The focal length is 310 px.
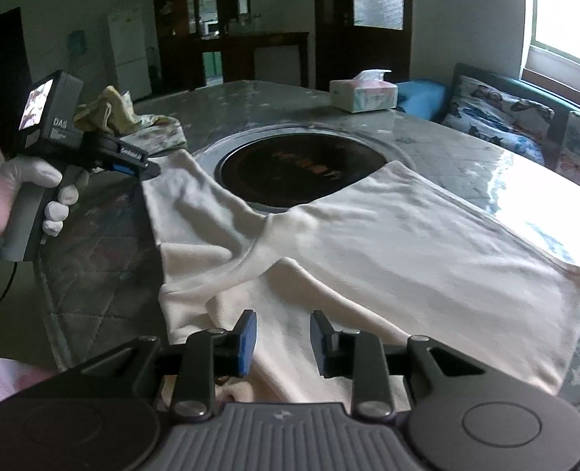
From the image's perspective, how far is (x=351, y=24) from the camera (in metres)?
2.179

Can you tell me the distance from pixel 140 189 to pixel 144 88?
14.389ft

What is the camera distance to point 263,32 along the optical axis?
2.312m

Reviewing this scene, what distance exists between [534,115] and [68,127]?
6.231 ft

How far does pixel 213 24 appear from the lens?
352.3cm

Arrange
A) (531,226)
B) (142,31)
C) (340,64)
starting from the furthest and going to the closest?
(142,31)
(340,64)
(531,226)

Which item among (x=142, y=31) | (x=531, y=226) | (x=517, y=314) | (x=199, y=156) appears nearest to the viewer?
(x=517, y=314)

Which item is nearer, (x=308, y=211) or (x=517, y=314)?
(x=517, y=314)

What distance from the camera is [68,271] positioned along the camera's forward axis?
9.94 inches

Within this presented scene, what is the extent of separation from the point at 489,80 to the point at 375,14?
4.283 feet

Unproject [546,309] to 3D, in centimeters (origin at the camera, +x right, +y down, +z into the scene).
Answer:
(21.6, 6.0, 19.2)

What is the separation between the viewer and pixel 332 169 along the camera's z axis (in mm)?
397

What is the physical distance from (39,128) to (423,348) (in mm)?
312

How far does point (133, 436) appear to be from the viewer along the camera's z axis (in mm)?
43

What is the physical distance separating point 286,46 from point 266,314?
2.807 meters

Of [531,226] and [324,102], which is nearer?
[531,226]

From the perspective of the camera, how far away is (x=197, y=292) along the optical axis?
219mm

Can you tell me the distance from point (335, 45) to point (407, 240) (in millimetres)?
2613

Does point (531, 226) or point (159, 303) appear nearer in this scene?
point (159, 303)

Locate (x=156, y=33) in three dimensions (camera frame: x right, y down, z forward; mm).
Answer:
(-1979, -3071, 3694)

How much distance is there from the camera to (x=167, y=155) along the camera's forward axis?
1.378ft

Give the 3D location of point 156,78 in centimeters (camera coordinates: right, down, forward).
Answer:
(-199.2, -239.1, 398.9)

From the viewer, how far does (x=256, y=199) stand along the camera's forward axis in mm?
343
